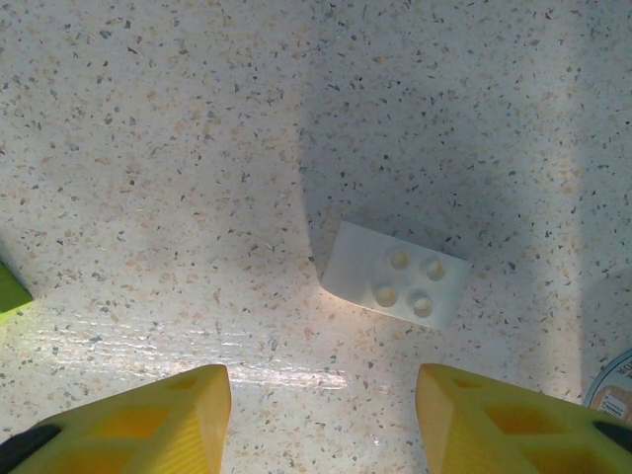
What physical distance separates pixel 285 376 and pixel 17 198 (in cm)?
14.0

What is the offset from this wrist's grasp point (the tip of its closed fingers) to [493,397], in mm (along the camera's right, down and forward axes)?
(32, -5, -21)

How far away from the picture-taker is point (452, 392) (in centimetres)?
7.3

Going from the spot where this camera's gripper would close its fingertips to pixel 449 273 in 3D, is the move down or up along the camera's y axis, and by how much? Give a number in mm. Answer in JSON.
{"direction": "up", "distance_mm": 21}

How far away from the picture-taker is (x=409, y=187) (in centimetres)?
17.6

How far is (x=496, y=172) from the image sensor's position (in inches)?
7.04

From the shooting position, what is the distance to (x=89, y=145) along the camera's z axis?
0.532 feet

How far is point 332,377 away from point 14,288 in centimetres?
14.3

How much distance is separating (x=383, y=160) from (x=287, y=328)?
0.289 ft

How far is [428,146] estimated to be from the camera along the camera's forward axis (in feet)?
0.57

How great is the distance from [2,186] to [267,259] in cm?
11.5

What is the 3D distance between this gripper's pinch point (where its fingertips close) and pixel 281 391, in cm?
9.7

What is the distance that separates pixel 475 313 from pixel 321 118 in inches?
4.59

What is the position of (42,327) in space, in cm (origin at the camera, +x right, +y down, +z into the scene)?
(-12.1, 3.8, 16.9)

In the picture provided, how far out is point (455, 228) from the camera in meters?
0.18

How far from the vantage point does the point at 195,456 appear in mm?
70

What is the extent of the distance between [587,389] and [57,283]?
259mm

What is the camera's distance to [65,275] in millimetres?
167

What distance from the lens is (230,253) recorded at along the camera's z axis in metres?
0.17

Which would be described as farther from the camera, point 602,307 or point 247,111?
point 602,307

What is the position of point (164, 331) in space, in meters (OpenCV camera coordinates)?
(-0.069, 0.041, 0.174)

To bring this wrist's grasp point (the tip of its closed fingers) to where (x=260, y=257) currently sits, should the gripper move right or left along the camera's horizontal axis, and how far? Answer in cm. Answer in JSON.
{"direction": "left", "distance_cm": 2.7}

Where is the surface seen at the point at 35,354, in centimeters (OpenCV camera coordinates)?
(-12.5, 5.0, 17.0)
